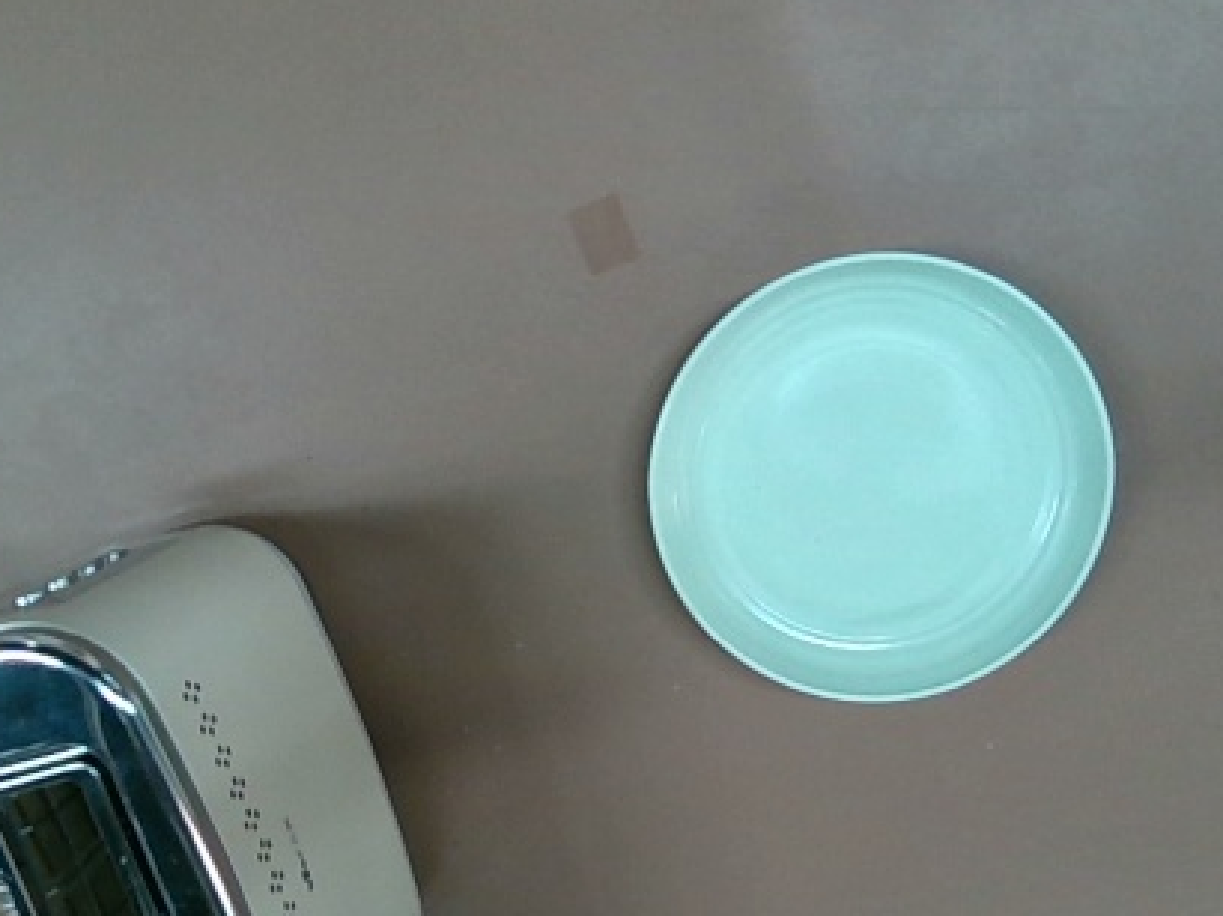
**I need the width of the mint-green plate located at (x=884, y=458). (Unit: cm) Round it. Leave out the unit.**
20

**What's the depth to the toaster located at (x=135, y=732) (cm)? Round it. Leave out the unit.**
38

